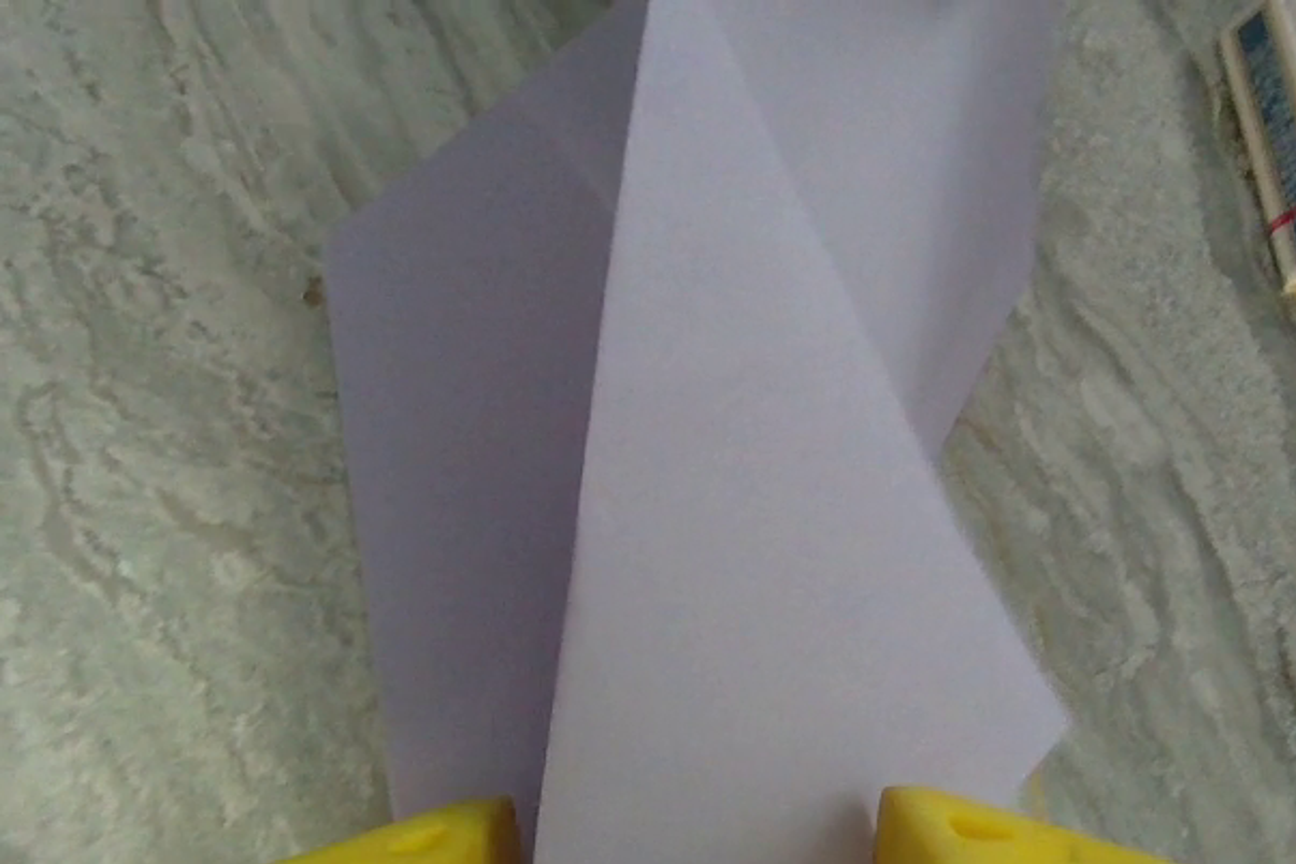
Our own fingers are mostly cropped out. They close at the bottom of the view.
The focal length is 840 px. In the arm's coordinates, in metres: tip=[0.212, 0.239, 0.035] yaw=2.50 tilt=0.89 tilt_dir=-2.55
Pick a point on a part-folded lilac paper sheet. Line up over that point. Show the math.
Part-folded lilac paper sheet: at (733, 688)
Where the gripper would land: (700, 834)
Gap right in the image ~ -0.002 m
Gap up in the image ~ 0.013 m
Image right, in the arm's axes = (cos(yaw), sin(yaw)) = (cos(2.50), sin(2.50)) = (-0.801, 0.598)
Image up, in the arm's axes = (-sin(yaw), cos(yaw)) = (-0.598, -0.801)
Move = gap right * image right + gap up * image up = -0.002 * (-0.801, 0.598) + 0.013 * (-0.598, -0.801) = (-0.006, -0.012) m
Target = tip + move = (0.212, 0.239) + (-0.006, -0.012) = (0.206, 0.227) m
Distance to move = sqrt((-0.006)**2 + (-0.012)**2) = 0.013 m
Lined up already (within 0.02 m)? 0.013 < 0.02, so yes
